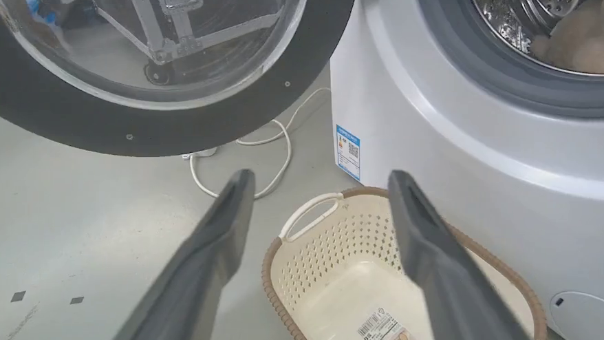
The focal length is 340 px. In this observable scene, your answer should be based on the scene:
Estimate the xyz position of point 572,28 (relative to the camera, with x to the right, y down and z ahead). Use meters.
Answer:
(0.397, -0.208, 0.463)

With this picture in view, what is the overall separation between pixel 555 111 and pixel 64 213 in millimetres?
923

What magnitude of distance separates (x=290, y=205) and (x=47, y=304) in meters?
0.470

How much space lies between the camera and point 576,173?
0.338 metres

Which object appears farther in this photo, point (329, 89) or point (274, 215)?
point (329, 89)

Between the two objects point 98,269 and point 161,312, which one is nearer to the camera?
point 161,312

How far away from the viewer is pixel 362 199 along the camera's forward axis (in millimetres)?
513

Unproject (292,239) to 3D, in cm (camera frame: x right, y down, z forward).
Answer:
(-1.3, 9.6, 47.1)

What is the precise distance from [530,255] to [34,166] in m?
1.137

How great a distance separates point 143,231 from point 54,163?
1.411 feet

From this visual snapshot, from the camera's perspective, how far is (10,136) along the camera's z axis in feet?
3.411

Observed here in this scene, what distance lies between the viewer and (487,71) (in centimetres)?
37.5

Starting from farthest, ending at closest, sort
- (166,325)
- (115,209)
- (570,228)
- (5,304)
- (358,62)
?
(115,209)
(5,304)
(358,62)
(570,228)
(166,325)

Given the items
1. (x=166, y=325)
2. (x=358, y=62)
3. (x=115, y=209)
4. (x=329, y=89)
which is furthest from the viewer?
(x=329, y=89)

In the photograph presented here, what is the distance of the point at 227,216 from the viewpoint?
0.295 feet

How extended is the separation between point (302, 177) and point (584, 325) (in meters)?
0.537

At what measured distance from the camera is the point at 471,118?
0.419 metres

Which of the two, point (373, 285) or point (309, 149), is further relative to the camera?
point (309, 149)

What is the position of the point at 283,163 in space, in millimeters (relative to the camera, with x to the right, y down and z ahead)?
(-44, -16, 807)

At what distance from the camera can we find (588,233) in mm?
342

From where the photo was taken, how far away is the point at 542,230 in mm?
388

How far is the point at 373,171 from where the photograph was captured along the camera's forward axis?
2.053ft

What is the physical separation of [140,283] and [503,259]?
1.947 ft
